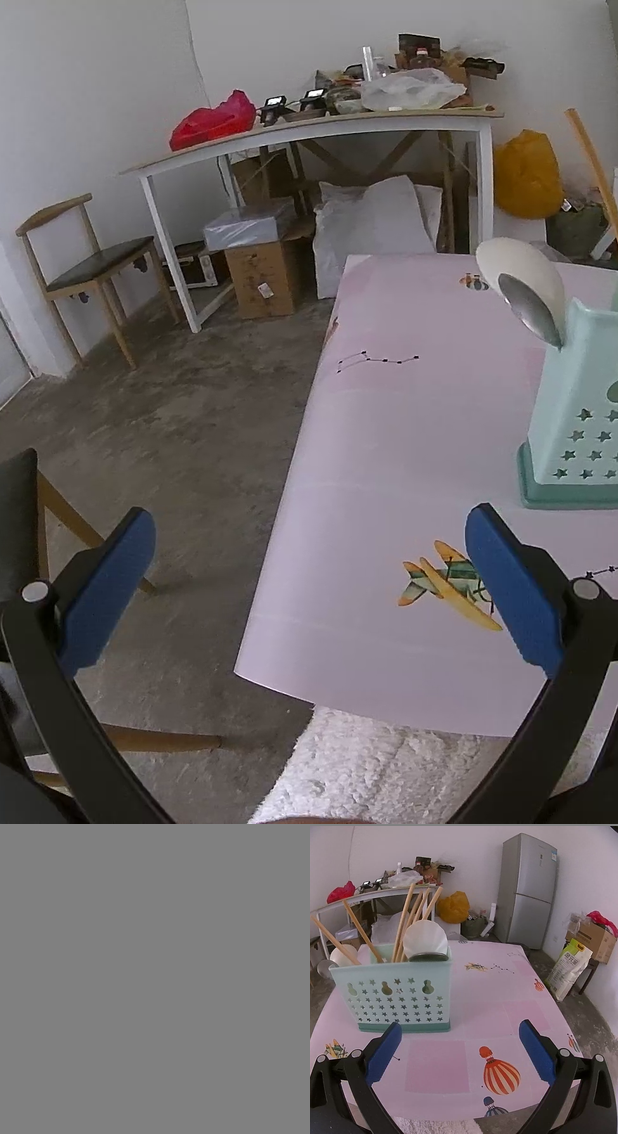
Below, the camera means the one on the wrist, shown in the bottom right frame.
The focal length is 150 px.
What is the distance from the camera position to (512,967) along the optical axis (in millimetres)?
477

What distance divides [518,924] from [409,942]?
72.58 inches

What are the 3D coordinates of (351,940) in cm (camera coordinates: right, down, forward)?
(-109.6, -39.2, 108.1)

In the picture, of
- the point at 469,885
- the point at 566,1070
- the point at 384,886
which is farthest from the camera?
the point at 469,885

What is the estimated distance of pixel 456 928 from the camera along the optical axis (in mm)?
1789

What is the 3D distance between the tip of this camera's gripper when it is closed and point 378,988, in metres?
0.129

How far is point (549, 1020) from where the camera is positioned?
0.295m

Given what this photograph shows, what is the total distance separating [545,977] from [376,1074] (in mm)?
1619

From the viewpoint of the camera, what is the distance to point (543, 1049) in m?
0.068

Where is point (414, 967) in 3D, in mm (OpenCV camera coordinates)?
(-60, -16, 171)

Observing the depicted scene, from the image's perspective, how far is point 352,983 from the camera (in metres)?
0.163

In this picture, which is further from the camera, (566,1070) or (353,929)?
(353,929)

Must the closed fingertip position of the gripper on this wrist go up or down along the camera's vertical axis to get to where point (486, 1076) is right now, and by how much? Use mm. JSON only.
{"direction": "down", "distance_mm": 113}

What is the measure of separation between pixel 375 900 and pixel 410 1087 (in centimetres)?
242.9

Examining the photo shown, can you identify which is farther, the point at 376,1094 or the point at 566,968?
the point at 566,968

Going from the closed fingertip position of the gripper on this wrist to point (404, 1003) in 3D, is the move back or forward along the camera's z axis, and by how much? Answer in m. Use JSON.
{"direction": "forward", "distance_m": 0.075}

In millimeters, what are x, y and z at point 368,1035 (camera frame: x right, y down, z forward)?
(-183, 107, 221)

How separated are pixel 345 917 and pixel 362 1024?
7.412 ft

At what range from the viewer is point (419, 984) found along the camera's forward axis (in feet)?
0.616

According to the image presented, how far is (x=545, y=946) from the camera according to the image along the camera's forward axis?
1.970m

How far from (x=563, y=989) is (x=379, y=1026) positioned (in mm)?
1303

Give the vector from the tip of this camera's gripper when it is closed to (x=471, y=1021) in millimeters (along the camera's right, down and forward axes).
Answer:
(19, 46, 156)

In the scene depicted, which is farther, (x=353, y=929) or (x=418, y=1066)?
(x=353, y=929)

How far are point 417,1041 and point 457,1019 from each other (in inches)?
3.60

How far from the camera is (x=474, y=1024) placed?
0.915 ft

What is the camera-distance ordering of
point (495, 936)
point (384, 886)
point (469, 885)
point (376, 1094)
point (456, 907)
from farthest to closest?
point (495, 936) > point (469, 885) > point (456, 907) > point (384, 886) > point (376, 1094)

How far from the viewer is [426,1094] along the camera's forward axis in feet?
0.520
